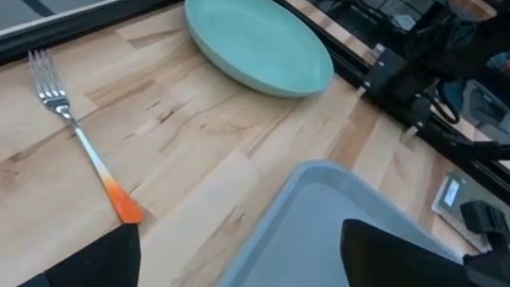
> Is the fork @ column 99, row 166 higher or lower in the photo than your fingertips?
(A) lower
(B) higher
B
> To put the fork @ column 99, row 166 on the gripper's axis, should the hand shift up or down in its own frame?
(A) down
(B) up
A
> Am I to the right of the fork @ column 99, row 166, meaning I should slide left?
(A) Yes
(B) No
A
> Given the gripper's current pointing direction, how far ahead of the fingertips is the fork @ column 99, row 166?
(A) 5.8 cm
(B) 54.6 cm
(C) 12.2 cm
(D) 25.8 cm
D
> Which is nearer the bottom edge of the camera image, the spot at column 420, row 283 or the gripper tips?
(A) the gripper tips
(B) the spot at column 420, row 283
B
